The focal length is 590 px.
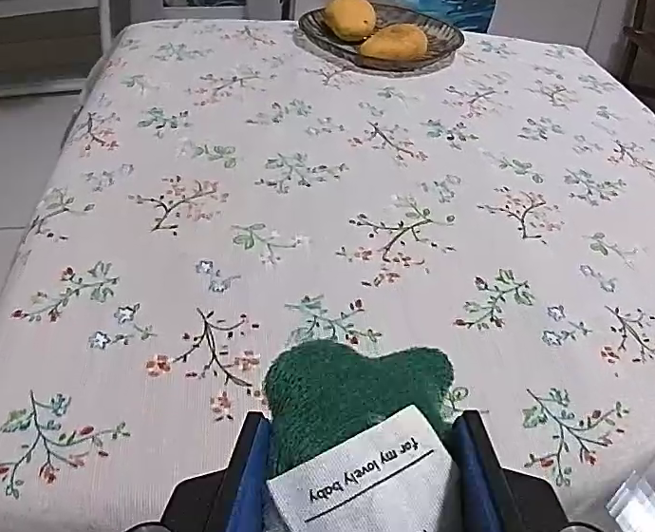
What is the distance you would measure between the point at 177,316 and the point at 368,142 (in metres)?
0.194

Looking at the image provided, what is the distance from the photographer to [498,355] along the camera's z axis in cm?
24.5

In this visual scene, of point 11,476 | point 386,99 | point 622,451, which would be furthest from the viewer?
point 386,99

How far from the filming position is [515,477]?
3.57 inches

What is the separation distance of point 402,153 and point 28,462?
287 mm

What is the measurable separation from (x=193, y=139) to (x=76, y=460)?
0.774 feet

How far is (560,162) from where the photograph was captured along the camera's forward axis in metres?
0.390

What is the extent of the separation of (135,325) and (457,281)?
15.3cm

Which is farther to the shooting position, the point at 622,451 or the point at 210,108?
the point at 210,108

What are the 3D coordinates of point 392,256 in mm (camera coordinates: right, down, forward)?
(33, -5, 293)

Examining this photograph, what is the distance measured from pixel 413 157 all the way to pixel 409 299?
0.137 metres

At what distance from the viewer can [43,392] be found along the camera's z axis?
20.8 centimetres

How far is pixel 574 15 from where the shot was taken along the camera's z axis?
1.347 m

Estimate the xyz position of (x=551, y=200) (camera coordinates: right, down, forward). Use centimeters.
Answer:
(14.1, -4.2, 35.1)

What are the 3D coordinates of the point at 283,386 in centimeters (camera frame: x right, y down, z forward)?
(-0.9, 2.5, 12.2)

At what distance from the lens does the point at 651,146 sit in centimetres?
42.9

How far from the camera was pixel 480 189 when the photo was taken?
35.2 cm

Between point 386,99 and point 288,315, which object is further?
point 386,99

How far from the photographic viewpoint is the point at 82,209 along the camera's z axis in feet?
0.984

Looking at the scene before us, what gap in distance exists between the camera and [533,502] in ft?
0.277

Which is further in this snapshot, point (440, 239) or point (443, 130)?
point (443, 130)

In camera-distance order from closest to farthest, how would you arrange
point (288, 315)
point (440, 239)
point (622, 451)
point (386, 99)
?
point (622, 451) < point (288, 315) < point (440, 239) < point (386, 99)

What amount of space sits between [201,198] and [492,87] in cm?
29.1
